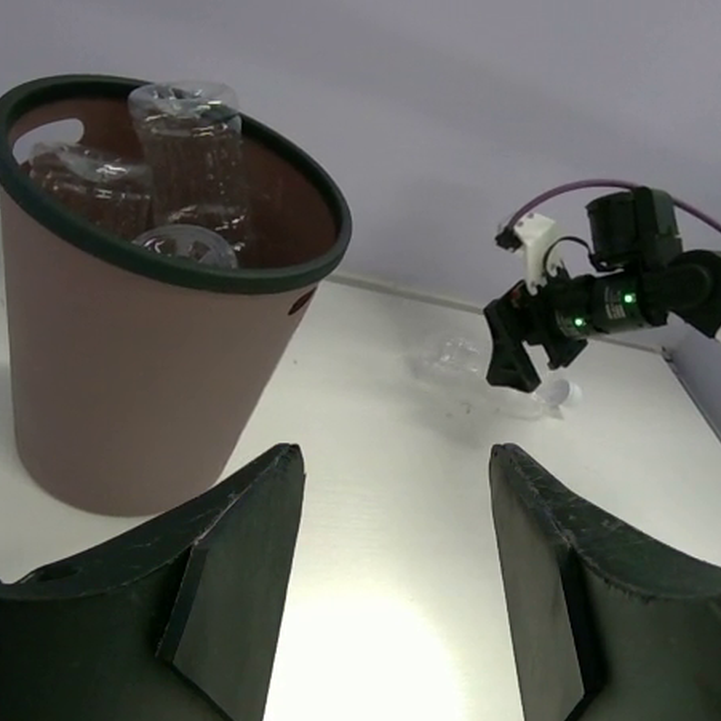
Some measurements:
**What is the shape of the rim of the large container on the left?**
Round

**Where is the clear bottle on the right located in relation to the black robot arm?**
The clear bottle lies on the white surface beneath the end of the black robot arm.

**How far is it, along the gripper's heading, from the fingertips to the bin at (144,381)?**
14.1 centimeters

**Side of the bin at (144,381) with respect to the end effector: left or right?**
Left

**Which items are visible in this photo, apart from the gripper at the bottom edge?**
A bin, clear plastic bottles, a robot arm

